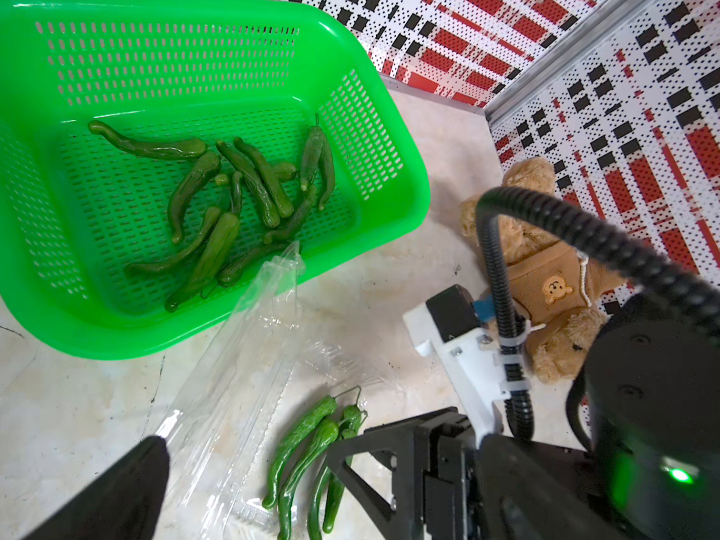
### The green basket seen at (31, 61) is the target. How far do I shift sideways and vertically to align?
Left by 23.1 centimeters, then up by 11.1 centimeters

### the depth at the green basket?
About 25.6 centimeters

